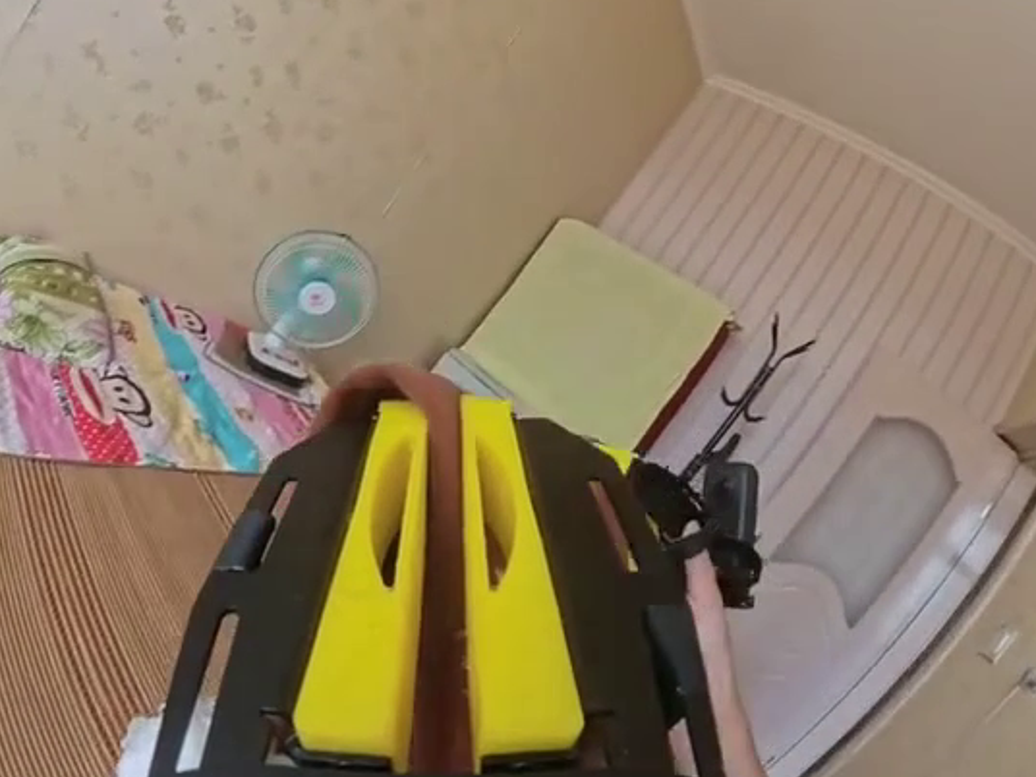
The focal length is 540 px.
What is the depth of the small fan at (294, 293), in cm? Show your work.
True size ≈ 32.6 cm
Edge pixels: (264, 263), (343, 342)
Size in the image = √((343 - 264)² + (342 - 263)²) = 112 px
Distance = focal length · true size / size in the image = 540 · 32.6 / 112 = 157.2 cm
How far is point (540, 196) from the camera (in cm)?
232.5
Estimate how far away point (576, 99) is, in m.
2.086
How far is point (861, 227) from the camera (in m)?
2.103
